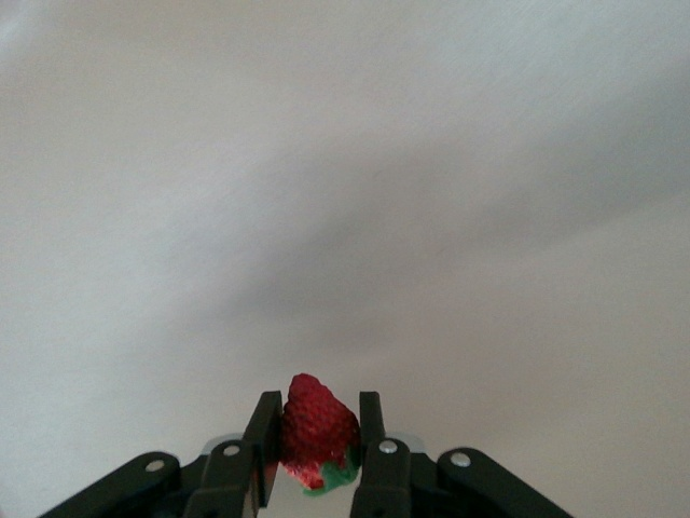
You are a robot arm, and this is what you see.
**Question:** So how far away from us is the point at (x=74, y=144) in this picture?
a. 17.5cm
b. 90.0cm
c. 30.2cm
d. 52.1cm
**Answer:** c.

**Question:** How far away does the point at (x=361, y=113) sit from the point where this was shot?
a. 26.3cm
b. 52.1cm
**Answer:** a.

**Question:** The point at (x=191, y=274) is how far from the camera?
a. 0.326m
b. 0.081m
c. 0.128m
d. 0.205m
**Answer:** a.

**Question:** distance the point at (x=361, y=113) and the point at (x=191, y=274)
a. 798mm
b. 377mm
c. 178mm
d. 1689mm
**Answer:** c.

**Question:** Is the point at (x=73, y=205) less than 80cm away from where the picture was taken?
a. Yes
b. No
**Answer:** a.

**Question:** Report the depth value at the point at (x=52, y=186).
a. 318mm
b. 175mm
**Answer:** a.

